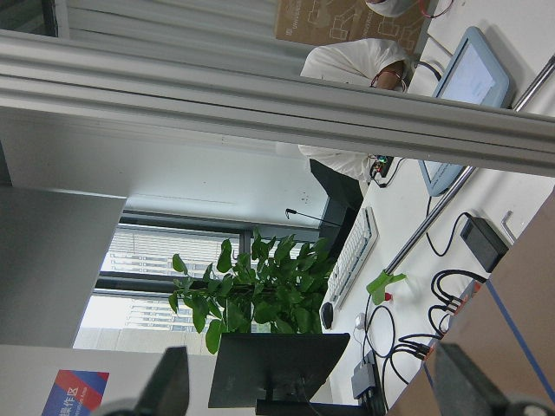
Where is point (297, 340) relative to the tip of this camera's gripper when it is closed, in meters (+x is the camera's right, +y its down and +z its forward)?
(0.033, 0.259, 0.806)

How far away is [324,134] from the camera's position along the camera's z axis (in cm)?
41.0

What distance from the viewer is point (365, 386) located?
1.13 metres

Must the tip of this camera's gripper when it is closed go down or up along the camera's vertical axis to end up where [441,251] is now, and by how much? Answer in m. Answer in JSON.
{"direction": "down", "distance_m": 0.037}

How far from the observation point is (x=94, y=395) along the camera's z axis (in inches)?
91.08

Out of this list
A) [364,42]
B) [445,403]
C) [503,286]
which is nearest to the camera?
[445,403]

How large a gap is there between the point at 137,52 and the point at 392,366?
35.88 inches

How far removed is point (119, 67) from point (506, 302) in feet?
1.87

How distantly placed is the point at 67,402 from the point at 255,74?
2.53m

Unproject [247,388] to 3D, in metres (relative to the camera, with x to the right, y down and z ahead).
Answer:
(-0.089, 0.505, 1.126)

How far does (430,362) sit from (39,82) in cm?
73.4

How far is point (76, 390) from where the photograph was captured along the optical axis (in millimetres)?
2318

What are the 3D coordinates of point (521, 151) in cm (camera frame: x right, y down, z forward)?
(26.0, -6.1, 43.2)

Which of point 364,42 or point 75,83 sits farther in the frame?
point 364,42

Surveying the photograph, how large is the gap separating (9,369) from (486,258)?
2.69 m

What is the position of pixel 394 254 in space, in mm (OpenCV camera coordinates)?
(313, 126, 1101)

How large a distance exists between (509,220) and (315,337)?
0.51 meters

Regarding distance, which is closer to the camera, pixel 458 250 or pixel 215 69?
pixel 215 69

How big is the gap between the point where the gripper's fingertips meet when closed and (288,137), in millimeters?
275

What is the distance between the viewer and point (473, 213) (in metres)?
0.78

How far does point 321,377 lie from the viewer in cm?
110.6

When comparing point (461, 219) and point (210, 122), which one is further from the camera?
point (461, 219)

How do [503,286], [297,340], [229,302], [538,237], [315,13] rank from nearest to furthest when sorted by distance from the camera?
1. [538,237]
2. [503,286]
3. [297,340]
4. [315,13]
5. [229,302]

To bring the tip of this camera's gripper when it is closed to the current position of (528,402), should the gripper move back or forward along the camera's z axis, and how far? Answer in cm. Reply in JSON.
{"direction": "back", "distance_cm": 5.6}

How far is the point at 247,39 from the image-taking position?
10.251 ft

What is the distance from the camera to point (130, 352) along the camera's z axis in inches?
100.89

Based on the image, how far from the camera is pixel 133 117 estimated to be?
38.2 cm
